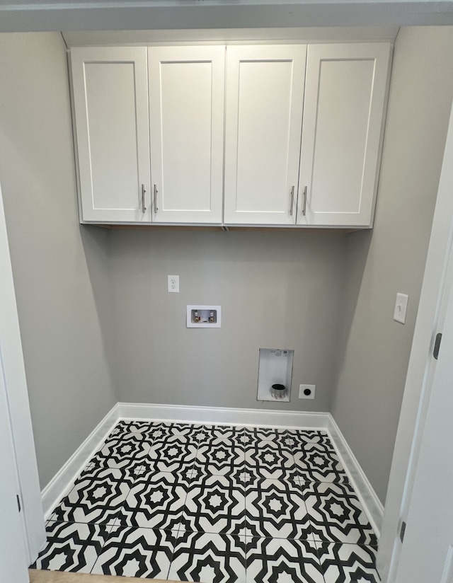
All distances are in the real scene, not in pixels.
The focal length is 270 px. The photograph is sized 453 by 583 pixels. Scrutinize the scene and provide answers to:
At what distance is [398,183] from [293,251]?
0.74 meters

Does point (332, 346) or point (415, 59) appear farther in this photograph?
point (332, 346)

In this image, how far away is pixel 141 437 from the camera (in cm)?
196

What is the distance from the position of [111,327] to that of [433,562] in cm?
204

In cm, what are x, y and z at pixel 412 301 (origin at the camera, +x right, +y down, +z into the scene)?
(82, 4, 117)

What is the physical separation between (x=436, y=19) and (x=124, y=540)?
7.14 feet

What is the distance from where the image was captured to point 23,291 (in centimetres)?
123

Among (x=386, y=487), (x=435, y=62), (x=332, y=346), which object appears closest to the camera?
(x=435, y=62)

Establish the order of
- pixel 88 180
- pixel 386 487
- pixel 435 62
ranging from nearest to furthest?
pixel 435 62 → pixel 386 487 → pixel 88 180

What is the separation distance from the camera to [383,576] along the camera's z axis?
3.64 ft

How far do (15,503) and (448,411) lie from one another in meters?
1.59

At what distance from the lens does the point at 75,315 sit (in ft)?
5.28

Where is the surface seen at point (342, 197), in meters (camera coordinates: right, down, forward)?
(0.66, -0.54, 1.52)

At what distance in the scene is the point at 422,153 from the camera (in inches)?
45.4

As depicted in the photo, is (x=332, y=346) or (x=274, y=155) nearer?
(x=274, y=155)

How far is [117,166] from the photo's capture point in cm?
156

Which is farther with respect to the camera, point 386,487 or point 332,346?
point 332,346

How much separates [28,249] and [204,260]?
3.42 feet

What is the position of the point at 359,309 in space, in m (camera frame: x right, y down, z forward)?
(0.83, 0.11, 1.66)

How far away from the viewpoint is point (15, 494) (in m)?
1.04

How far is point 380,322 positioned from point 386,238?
1.48 ft

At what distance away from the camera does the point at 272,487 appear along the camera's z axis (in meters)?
1.57

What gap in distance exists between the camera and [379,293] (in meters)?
1.44
